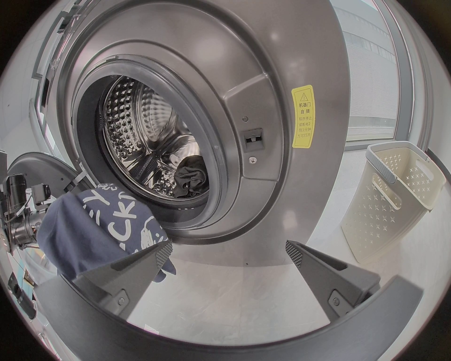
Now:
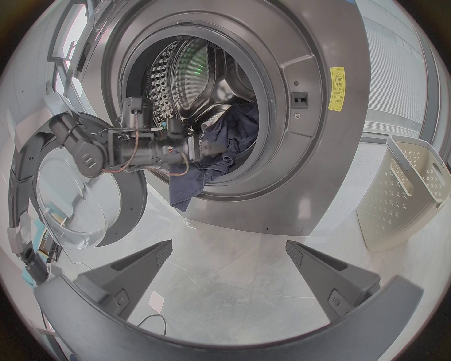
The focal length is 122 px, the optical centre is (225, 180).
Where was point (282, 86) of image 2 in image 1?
[227, 125]
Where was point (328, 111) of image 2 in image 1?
[292, 149]
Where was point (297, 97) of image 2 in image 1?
[250, 137]
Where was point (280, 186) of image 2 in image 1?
[248, 230]
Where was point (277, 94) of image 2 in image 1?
[222, 136]
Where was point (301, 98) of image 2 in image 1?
[255, 137]
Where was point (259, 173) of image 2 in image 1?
[221, 219]
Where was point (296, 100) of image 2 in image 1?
[248, 140]
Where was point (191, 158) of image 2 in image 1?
moved
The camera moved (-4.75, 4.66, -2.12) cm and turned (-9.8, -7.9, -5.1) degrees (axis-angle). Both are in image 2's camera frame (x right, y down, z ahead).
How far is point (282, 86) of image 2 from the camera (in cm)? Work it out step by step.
Same point in image 1: (227, 125)
Lens distortion: too large to triangulate
Depth by eye ≈ 11.8 cm
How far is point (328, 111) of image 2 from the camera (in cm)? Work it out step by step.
Same point in image 1: (292, 149)
Lens distortion: too large to triangulate
Depth by eye ≈ 11.1 cm
